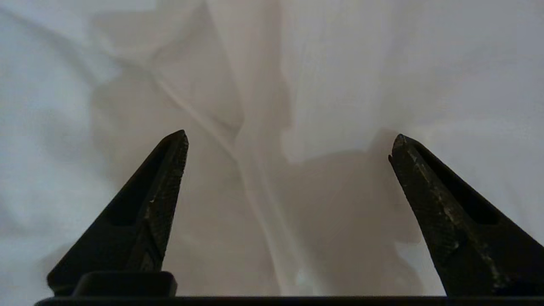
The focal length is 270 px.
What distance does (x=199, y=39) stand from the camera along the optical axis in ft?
0.429

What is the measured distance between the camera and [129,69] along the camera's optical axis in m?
0.114

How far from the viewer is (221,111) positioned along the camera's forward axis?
0.435 ft

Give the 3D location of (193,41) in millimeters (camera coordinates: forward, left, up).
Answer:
(129, 38, 54)

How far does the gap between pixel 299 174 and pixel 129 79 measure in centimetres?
9.3

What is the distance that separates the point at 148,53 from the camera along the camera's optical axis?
119mm

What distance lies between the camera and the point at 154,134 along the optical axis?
0.118m

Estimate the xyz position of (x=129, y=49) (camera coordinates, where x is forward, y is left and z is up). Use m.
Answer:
(0.115, 0.061, 0.044)

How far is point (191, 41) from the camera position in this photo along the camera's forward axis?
0.423 ft

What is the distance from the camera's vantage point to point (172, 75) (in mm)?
123

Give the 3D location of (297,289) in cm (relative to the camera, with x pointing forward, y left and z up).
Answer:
(14.3, -1.2, -7.1)

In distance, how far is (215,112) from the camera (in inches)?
5.15

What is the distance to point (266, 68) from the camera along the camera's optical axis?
0.146 meters
